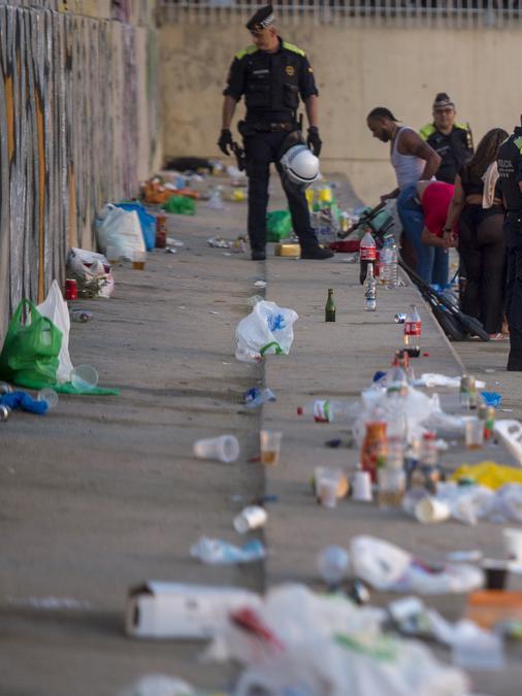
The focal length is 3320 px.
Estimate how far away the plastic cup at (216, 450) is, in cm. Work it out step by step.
Endpoints: (192, 446), (240, 450)
True span ≈ 21.3 cm
Span in the image = sqrt((240 - 192)^2 + (450 - 446)^2) = 48 px
Distance from the camera = focal length * true span / span in the image = 3320 * 21.3 / 48 = 1473.2 cm
